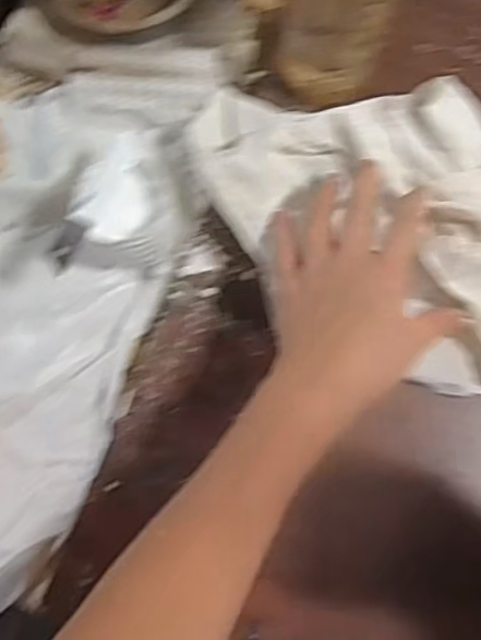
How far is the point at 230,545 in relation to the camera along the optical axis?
1.291 ft

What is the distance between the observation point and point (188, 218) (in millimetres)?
563

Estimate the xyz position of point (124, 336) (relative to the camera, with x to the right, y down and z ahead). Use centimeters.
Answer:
(-8.7, 1.0, 55.3)

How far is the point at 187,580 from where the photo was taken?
0.39 meters

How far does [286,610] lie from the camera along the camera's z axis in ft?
1.67

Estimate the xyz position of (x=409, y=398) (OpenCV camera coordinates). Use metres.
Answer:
(0.120, 0.053, 0.514)

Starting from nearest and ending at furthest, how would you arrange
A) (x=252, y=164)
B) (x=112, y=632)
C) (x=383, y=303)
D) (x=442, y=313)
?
(x=112, y=632) < (x=383, y=303) < (x=442, y=313) < (x=252, y=164)

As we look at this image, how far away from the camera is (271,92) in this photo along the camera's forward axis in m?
0.57

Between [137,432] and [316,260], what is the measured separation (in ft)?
0.60

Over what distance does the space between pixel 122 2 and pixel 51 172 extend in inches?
6.52

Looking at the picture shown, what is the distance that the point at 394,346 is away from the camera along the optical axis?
0.42 metres

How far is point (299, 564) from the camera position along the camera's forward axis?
513 mm

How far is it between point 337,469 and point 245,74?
329 millimetres

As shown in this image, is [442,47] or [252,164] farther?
[442,47]

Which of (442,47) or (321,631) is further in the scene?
(442,47)

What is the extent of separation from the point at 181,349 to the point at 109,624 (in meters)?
0.20

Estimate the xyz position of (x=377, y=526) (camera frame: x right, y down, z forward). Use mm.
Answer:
(95, 138, 513)

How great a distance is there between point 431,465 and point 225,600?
0.624 feet

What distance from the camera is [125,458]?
1.735ft

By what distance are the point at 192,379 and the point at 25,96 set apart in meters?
0.28

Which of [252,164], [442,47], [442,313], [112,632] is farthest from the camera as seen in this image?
[442,47]

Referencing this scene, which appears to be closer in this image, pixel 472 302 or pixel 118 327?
pixel 472 302

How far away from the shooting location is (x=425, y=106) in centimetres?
50.6
